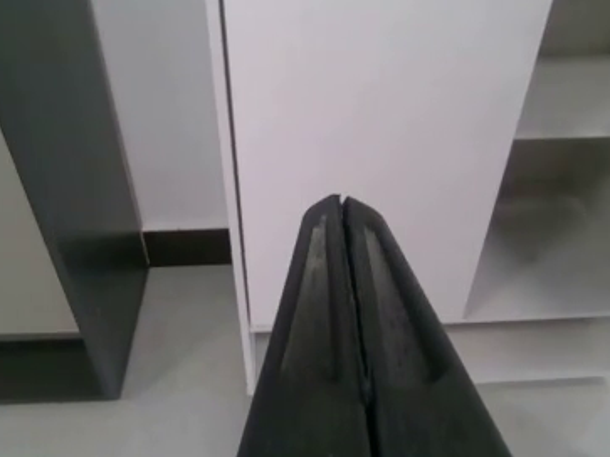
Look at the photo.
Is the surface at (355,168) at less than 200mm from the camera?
No.
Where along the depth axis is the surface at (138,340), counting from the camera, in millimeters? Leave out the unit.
682
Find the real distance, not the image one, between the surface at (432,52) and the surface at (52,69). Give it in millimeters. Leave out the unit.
322
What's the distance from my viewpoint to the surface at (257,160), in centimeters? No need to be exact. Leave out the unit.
41
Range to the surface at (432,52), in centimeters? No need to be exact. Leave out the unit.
37
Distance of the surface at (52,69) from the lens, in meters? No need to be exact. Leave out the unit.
0.47
